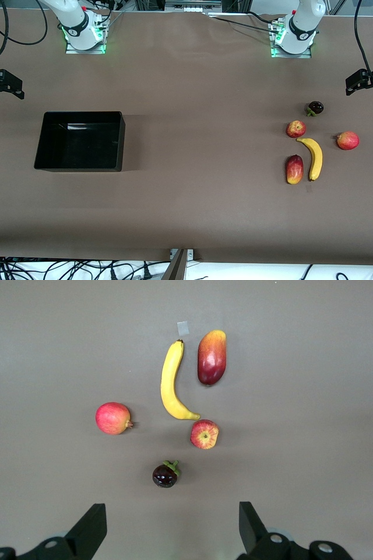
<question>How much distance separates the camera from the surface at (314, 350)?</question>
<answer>525 mm.</answer>
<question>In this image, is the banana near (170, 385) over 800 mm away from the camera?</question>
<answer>No.</answer>
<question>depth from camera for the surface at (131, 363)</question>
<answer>547 mm.</answer>
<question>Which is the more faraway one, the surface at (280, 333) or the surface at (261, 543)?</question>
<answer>The surface at (280, 333).</answer>
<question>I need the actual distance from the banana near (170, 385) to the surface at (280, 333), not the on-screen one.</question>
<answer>281 mm.</answer>
